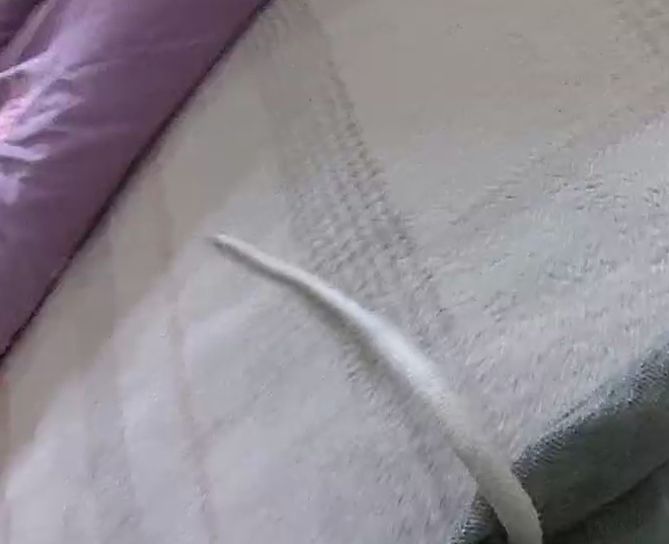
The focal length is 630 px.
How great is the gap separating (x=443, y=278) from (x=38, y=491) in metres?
0.303

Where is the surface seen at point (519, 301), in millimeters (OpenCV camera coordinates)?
(51, 8, 169)

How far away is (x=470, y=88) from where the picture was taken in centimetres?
21.2

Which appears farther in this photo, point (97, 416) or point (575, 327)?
point (97, 416)

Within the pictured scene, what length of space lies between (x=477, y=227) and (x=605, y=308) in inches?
2.00

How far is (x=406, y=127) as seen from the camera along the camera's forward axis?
22.5 cm

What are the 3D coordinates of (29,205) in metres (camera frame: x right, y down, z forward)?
(-0.206, -0.055, 0.387)

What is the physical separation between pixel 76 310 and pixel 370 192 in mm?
234

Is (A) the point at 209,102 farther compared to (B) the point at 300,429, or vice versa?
(A) the point at 209,102

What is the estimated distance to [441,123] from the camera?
0.214m

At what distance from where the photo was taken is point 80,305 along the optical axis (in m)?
0.370

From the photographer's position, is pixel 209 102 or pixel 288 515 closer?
pixel 288 515

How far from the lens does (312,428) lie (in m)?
0.206

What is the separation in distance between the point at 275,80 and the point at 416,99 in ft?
0.322

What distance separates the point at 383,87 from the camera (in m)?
0.242

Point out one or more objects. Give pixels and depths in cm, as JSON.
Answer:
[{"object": "white drawstring", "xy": [392, 364], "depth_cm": 18.6}, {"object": "blanket", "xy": [574, 92], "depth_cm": 18.4}]

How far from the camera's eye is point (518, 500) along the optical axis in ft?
0.358

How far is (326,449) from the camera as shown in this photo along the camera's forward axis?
19.9 cm
